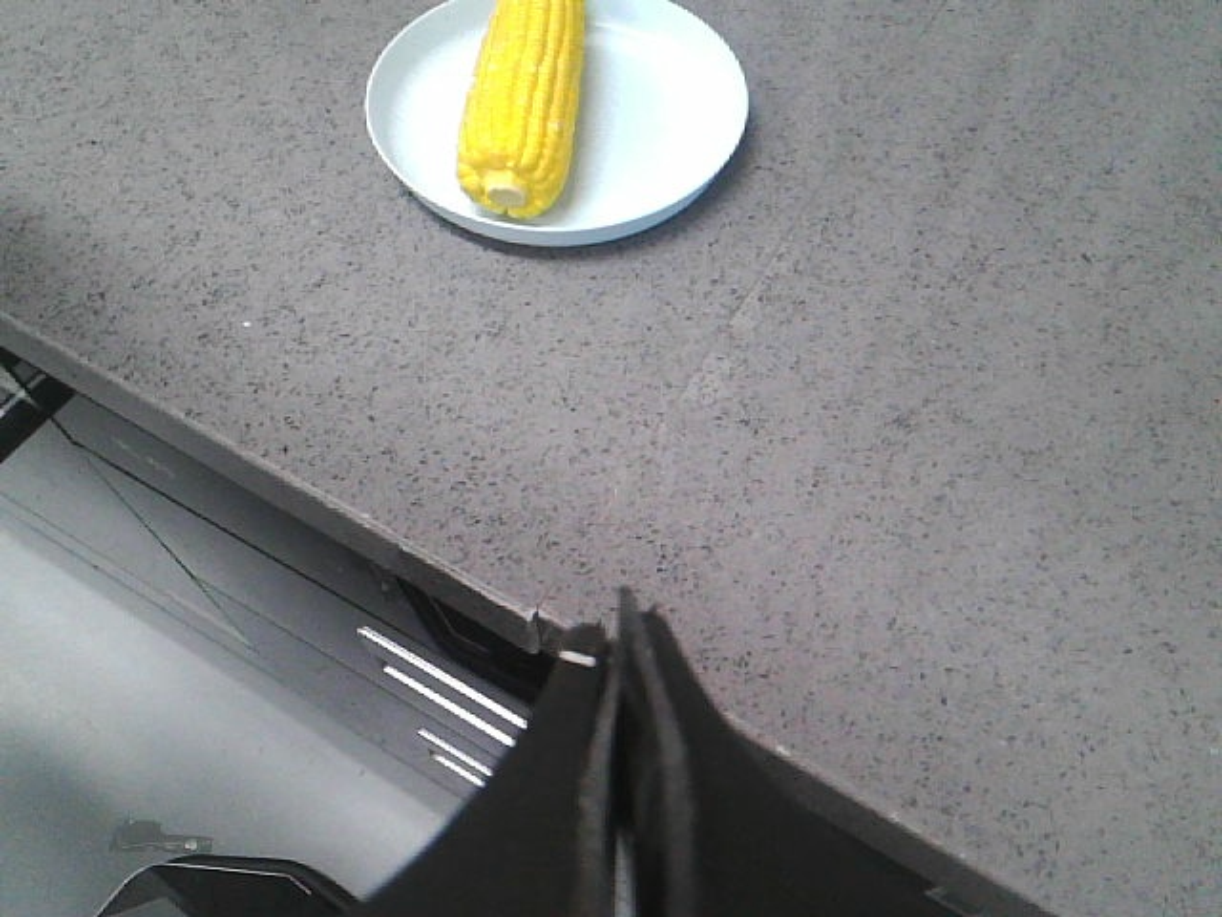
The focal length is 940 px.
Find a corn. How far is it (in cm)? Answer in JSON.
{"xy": [520, 119], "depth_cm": 40.9}
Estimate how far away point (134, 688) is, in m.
1.212
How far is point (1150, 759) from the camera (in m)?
0.314
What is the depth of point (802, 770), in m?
0.311
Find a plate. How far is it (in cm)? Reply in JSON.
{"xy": [663, 86], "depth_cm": 48.9}
